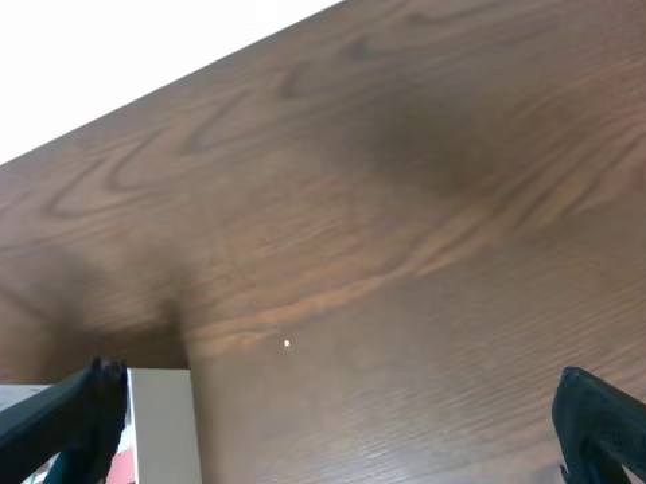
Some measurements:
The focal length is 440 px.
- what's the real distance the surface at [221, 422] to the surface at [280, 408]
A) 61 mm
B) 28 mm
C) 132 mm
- A
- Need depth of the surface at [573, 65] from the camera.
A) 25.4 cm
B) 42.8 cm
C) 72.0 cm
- B
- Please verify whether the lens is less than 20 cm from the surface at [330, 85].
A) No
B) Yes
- A
